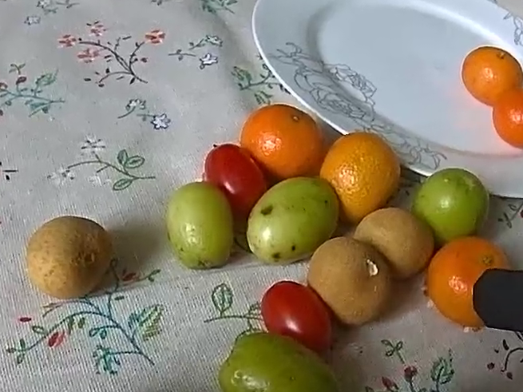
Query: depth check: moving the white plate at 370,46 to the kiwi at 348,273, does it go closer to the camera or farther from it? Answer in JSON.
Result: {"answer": "closer"}
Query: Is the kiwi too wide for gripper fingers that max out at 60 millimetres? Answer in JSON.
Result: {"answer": false}
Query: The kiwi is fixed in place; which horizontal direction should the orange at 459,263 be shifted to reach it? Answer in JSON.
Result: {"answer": "left"}
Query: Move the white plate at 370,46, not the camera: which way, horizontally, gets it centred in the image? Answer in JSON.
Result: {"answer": "left"}
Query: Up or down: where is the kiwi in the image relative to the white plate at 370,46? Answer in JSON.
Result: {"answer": "down"}
